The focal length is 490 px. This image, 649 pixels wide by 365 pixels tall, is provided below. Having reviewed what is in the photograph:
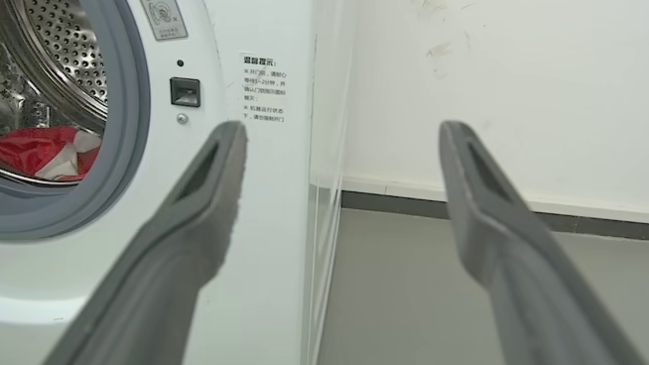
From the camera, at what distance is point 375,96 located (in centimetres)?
96.1

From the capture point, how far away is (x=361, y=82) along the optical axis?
947 mm

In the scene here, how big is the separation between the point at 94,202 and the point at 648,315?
0.874m

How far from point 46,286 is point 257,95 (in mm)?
311

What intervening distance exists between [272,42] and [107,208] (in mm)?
224

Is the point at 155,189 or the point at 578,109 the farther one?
the point at 578,109

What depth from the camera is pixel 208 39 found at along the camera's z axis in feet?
1.113

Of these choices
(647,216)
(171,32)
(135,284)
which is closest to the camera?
(135,284)

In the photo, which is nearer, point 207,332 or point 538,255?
point 538,255

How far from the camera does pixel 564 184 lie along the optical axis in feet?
3.247

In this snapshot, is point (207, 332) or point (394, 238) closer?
point (207, 332)

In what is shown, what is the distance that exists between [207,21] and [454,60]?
0.665 meters

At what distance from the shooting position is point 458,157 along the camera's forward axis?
0.099 metres

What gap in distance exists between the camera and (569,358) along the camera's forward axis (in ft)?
0.219

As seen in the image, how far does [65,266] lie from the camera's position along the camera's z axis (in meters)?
0.476

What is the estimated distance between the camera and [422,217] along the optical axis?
1062mm

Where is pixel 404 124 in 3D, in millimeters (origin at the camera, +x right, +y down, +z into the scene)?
(161, -118, 980)

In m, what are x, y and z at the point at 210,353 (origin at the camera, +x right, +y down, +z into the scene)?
(-0.103, 0.154, 0.478)

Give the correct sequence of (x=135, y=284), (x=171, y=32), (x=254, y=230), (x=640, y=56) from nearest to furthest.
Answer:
1. (x=135, y=284)
2. (x=171, y=32)
3. (x=254, y=230)
4. (x=640, y=56)

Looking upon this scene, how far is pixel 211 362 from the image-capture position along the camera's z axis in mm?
483

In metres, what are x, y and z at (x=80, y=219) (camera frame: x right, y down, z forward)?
(-0.212, 0.031, 0.441)

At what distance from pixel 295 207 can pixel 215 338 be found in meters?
0.164

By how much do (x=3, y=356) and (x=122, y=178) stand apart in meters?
0.263
